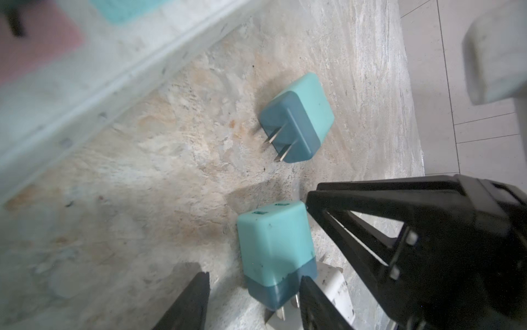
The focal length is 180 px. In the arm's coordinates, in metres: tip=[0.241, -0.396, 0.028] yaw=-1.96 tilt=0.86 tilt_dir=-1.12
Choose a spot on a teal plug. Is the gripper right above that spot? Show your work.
Teal plug: pixel (277, 248)
Where the gripper would land: (256, 277)
Offset right in the picture ≈ 0.007 m
Offset up in the picture ≈ 0.014 m
Picture right, in the arm's axes = (cos(yaw), sin(yaw)) = (cos(-1.96), sin(-1.96)) = (-0.379, -0.925)
Picture up, in the arm's axes = (-sin(yaw), cos(yaw)) = (0.925, -0.379)
Move = offset right × picture right + offset up × picture up = 0.007 × (-0.379, -0.925) + 0.014 × (0.925, -0.379) = (0.010, -0.012) m
Goal = tip + move = (0.241, -0.396) + (0.010, -0.012) = (0.251, -0.408) m
Distance to move = √(0.010² + (-0.012)²) = 0.016 m
Lined up (within 0.02 m)? 0.016 < 0.02, so yes
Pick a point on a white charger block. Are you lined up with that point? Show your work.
White charger block: pixel (330, 281)
Where the gripper would land: (256, 277)
Offset right in the picture ≈ 0.059 m
Offset up in the picture ≈ -0.015 m
Picture right, in the arm's axes = (cos(yaw), sin(yaw)) = (cos(-1.96), sin(-1.96)) = (-0.379, -0.925)
Picture up, in the arm's axes = (-sin(yaw), cos(yaw)) = (0.925, -0.379)
Move = offset right × picture right + offset up × picture up = 0.059 × (-0.379, -0.925) + (-0.015) × (0.925, -0.379) = (-0.036, -0.049) m
Goal = tip + move = (0.241, -0.396) + (-0.036, -0.049) = (0.205, -0.445) m
Distance to move = √((-0.036)² + (-0.049)²) = 0.061 m
Lined up (within 0.02 m)? 0.061 ≥ 0.02, so no
